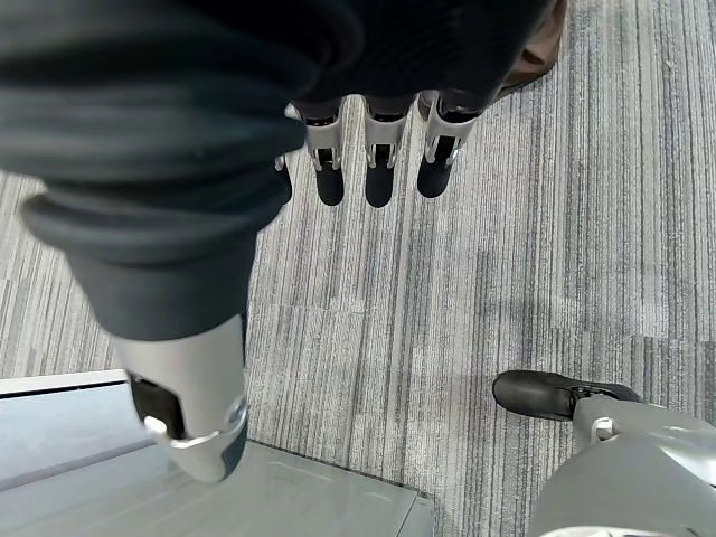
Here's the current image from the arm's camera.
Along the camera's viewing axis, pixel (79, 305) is ninety-nine centimetres out.
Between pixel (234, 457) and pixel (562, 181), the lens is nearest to pixel (234, 457).
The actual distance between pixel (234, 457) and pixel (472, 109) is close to twelve centimetres.
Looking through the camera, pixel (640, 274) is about fifty-three centimetres away.
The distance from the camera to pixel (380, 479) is sixty-two centimetres.
